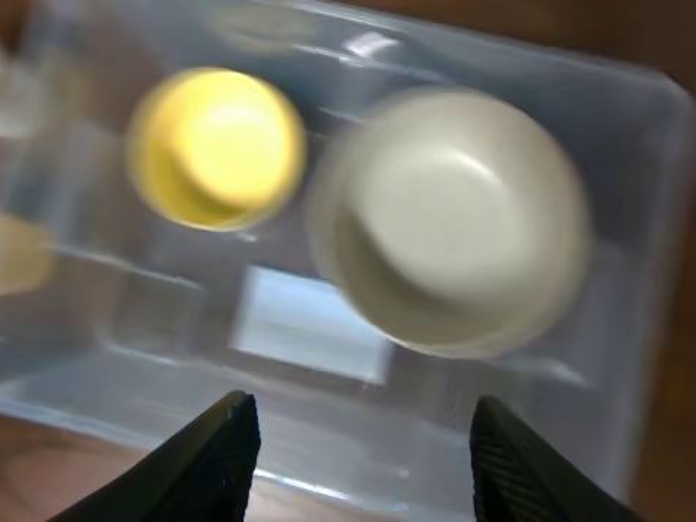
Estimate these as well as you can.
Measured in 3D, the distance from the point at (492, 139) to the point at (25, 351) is 341 millimetres.
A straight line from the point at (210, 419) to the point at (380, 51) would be 273 millimetres long.
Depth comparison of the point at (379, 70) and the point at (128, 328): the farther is the point at (128, 328).
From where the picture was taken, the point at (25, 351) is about 310 millimetres away.
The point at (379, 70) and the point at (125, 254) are 263 millimetres apart.
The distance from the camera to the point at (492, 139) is 319 millimetres.
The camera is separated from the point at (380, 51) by 299 millimetres.
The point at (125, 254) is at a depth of 409 millimetres.
